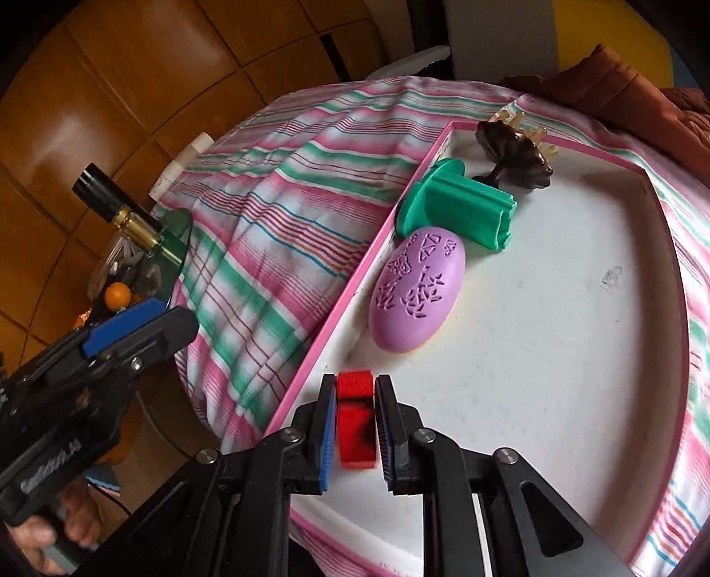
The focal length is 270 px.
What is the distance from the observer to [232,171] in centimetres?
38.8

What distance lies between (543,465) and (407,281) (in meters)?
0.113

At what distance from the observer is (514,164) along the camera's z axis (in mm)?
138

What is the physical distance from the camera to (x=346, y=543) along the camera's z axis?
0.103m

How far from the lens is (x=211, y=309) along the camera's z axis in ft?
0.716

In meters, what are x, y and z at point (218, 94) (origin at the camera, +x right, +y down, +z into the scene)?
(-0.443, -0.706, 0.601)

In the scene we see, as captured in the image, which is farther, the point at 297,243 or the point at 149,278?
the point at 149,278

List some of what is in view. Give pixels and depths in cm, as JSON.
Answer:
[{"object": "small red block", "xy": [355, 412], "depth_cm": 11.4}, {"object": "dark hair clip", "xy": [514, 150], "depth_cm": 12.9}]

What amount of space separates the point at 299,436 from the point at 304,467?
1.1 centimetres

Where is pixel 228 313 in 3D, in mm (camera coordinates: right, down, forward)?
(-102, 3, 208)

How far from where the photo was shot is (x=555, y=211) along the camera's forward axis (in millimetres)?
145

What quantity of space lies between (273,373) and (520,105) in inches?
15.52

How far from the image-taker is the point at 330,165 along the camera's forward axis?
10.77 inches

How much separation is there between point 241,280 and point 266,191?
124mm

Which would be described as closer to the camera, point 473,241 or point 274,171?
point 473,241

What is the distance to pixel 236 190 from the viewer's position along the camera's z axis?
1.123 feet

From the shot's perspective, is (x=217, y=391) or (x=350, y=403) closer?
(x=350, y=403)

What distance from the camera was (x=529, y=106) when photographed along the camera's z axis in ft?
0.708
